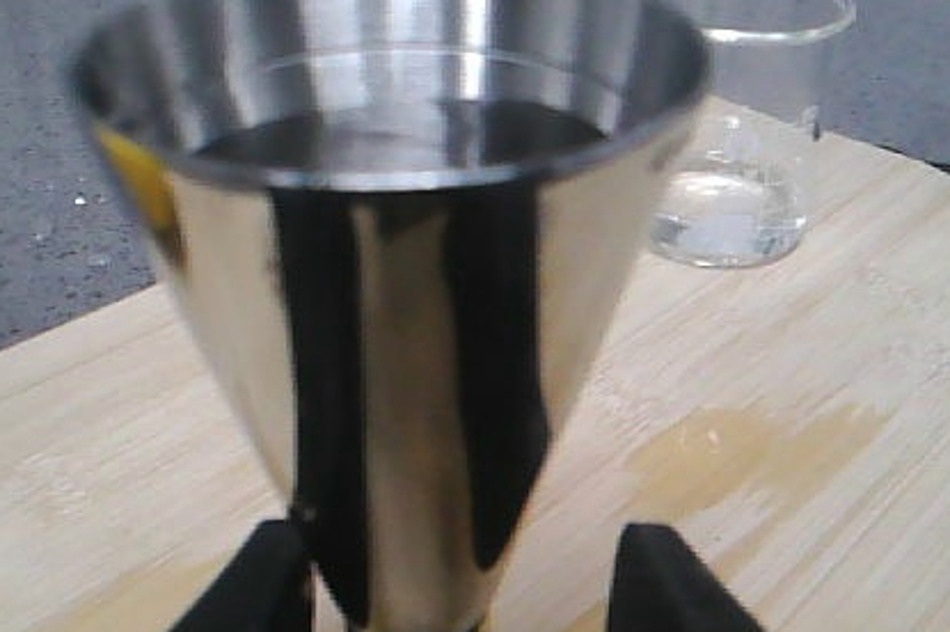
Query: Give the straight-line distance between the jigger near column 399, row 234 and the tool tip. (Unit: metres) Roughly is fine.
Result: Approx. 0.06 m
